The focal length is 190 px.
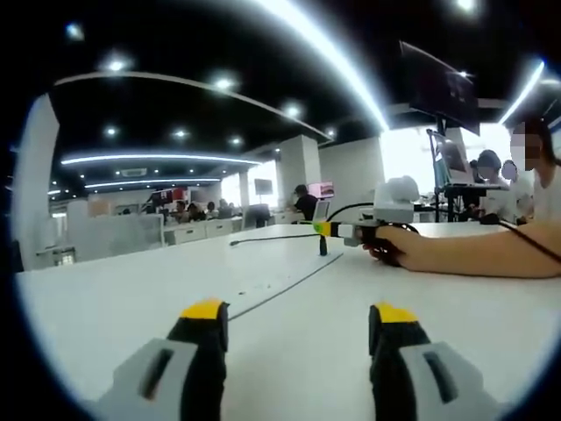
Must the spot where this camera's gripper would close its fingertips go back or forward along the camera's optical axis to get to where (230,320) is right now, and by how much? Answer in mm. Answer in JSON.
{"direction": "forward", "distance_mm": 45}

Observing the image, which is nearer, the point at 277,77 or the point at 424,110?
the point at 424,110

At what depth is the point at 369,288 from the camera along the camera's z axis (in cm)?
21.5

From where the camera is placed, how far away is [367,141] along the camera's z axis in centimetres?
473.5

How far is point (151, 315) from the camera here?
0.502 feet

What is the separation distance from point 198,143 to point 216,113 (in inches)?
56.43

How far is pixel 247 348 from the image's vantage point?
0.12 m

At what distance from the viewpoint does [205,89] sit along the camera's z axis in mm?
2350

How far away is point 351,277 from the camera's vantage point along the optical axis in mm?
261

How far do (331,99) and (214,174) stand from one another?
479.1 cm

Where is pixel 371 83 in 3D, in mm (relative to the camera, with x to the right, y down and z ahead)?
(1399, -2423, 2497)

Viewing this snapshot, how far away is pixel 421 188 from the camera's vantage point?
3.87m

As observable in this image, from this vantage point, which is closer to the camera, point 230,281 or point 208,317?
point 208,317

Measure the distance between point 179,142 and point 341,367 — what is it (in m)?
5.21

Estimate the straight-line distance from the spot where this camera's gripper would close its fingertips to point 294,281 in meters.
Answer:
0.15

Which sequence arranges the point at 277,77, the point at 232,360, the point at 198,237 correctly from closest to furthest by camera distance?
the point at 232,360 < the point at 198,237 < the point at 277,77

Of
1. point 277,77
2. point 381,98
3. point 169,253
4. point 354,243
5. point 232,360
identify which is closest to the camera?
point 232,360

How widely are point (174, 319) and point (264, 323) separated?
109mm

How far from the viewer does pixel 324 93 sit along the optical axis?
2.94 meters

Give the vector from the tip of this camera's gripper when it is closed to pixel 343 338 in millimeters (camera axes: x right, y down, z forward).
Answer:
(45, 54, 6)

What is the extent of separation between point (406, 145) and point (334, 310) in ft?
16.90

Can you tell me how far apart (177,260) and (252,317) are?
37.0 centimetres

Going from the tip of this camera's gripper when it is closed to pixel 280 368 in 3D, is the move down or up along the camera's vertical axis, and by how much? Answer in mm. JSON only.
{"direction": "down", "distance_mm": 61}

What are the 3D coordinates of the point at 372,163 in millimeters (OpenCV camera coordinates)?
(2219, -1506, 4729)

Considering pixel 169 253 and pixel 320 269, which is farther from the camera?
pixel 169 253

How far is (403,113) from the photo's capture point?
3512mm

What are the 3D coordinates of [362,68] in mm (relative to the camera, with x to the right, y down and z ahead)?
(1104, -2398, 2118)
